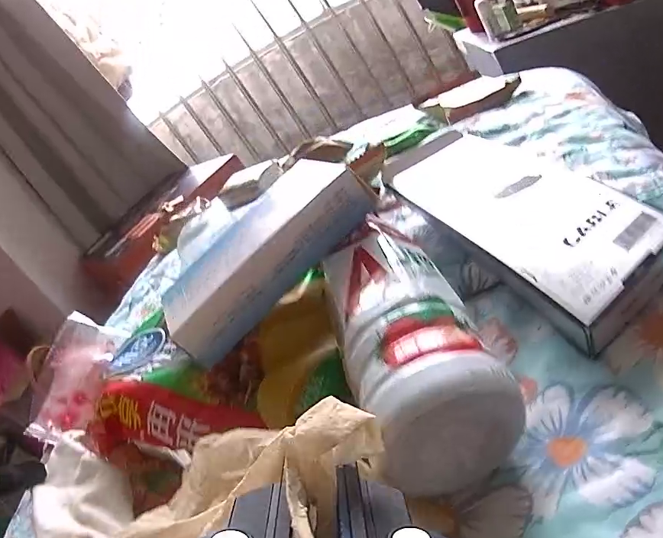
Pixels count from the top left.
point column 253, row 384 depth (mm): 259
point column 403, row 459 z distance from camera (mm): 159
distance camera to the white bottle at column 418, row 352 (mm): 169
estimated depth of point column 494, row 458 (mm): 172
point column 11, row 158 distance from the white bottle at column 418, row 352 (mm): 1617
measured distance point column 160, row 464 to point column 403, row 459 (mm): 179
